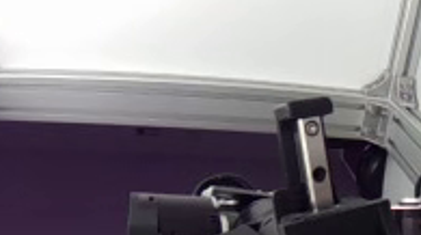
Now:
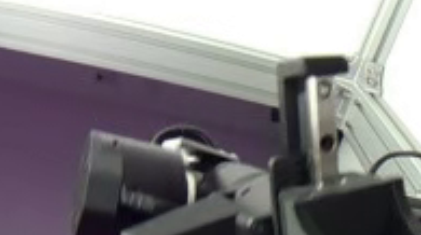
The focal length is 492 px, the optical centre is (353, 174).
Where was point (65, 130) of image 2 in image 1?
[116, 186]
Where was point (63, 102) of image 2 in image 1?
[109, 161]
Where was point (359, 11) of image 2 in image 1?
[381, 30]
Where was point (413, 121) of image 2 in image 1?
out of view
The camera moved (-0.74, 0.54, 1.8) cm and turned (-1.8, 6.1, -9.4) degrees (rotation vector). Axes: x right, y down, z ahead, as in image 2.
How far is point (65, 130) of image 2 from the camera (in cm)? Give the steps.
Match in image 1: (116, 186)
Lens distortion: too large to triangulate
Depth ≈ 222.4 cm
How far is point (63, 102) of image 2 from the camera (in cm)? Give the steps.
Match in image 1: (109, 161)
Lens distortion: too large to triangulate
Depth ≈ 240.6 cm
